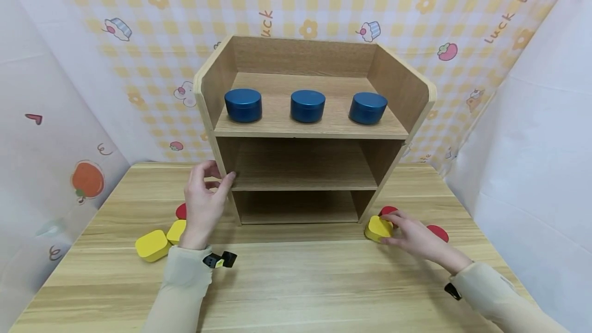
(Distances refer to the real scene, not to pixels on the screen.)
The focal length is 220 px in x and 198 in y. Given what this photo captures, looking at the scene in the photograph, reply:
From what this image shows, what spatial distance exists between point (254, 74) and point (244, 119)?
21.1cm

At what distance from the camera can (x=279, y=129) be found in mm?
325

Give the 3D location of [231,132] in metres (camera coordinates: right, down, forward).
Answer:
(-0.100, -0.056, 0.318)

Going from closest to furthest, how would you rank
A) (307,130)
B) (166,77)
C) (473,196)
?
1. (307,130)
2. (166,77)
3. (473,196)

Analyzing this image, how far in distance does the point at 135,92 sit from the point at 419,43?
26.30 inches

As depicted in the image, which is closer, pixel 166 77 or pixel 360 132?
pixel 360 132

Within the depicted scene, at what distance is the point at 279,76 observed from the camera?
483 millimetres

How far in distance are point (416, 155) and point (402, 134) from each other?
1.563 ft

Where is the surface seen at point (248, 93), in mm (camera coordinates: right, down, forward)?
(-76, -123, 326)

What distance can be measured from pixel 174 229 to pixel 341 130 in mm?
430

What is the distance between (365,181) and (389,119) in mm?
151

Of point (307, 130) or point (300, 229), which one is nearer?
point (307, 130)

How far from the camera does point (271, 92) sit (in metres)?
0.42

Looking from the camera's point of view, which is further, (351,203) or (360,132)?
(351,203)

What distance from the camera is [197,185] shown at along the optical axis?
1.156 feet

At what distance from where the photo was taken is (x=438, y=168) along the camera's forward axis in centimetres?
73.2

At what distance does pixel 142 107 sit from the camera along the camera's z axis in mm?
552

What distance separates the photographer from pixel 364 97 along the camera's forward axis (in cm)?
34.5

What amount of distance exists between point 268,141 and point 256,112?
202 mm

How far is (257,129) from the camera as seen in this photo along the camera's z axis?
12.70 inches

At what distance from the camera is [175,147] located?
2.135 ft

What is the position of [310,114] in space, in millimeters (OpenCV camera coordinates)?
(17, -91, 336)

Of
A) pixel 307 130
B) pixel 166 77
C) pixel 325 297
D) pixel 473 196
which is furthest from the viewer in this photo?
pixel 473 196
